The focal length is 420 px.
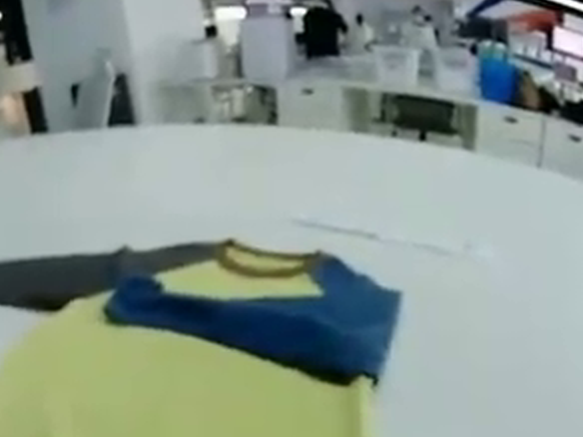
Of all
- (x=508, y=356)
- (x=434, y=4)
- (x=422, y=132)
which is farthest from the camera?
(x=434, y=4)

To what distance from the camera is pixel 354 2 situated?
6.587 m

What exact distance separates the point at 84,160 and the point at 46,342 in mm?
786

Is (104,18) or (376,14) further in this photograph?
(376,14)

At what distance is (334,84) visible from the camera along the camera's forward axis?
2.427 metres

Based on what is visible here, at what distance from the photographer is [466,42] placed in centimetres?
554.7

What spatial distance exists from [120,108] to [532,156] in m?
2.649

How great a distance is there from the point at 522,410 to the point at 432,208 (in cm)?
42.7

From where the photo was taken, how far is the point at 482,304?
451 mm

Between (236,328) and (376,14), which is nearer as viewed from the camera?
(236,328)

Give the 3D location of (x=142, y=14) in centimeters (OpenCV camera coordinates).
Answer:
(-94.8, -152.5, 269.2)

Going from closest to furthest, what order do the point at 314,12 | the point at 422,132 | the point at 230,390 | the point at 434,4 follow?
1. the point at 230,390
2. the point at 422,132
3. the point at 314,12
4. the point at 434,4

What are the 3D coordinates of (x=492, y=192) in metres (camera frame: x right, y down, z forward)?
(0.406, -0.072, 0.792)

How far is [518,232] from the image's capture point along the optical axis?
63.2cm

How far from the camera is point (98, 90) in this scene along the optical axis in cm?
157.0

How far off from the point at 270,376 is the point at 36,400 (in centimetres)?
21.2

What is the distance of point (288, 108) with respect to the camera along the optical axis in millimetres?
2543

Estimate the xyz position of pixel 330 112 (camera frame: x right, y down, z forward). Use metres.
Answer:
(0.250, -0.637, 2.498)

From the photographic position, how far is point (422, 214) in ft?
2.200

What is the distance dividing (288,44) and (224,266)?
2366 mm

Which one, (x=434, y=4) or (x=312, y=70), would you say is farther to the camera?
(x=434, y=4)

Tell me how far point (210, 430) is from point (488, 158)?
0.996 m

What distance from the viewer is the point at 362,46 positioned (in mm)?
5643
